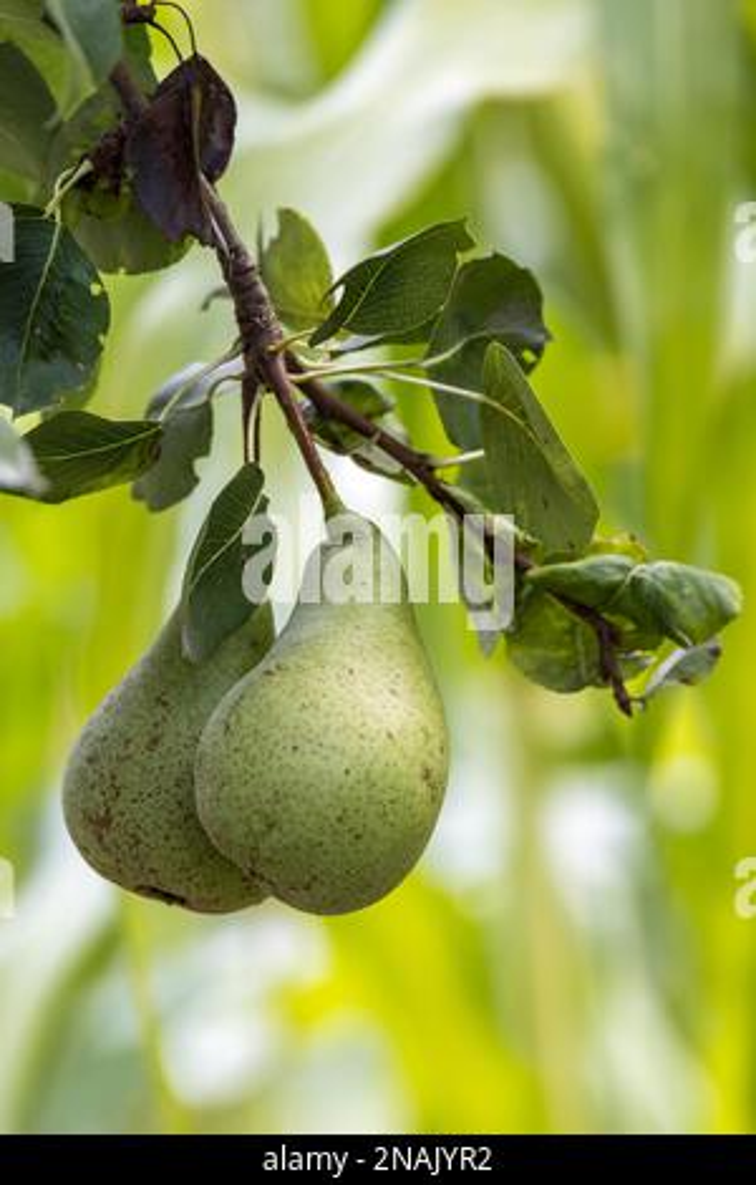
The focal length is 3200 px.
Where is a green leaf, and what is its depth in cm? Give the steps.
Location: (532, 462)
Edge pixels: (487, 351), (570, 550)
Size in the image = √((570 - 487)² + (550 - 351)²) = 216 px
Physical size ≈ 5.8 cm
Depth = focal length · physical size / size in the image = 3200 · 5.8 / 216 = 85.9 cm
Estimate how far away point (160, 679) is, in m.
0.896
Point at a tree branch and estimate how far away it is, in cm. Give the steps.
Location: (323, 399)
Edge pixels: (112, 76), (626, 712)
Size in the image = √((626 - 112)² + (712 - 76)²) = 818 px
Physical size ≈ 21.8 cm
Depth = focal length · physical size / size in the image = 3200 · 21.8 / 818 = 85.3 cm
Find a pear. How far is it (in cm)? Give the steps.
Location: (328, 737)
Edge pixels: (303, 908), (369, 525)
Size in the image = √((369 - 303)² + (908 - 525)²) = 389 px
Physical size ≈ 10.0 cm
Depth = focal length · physical size / size in the image = 3200 · 10.0 / 389 = 82.3 cm
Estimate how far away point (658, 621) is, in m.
0.884
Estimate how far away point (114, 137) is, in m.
0.858
